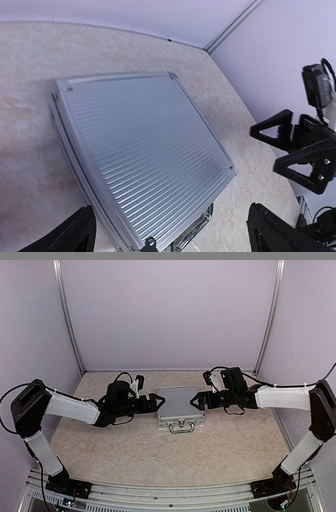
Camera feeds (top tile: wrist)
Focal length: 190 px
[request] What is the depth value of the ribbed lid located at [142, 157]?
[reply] 19.0 cm
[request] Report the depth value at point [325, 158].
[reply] 15.2 cm
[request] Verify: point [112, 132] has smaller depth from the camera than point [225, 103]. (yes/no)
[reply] yes
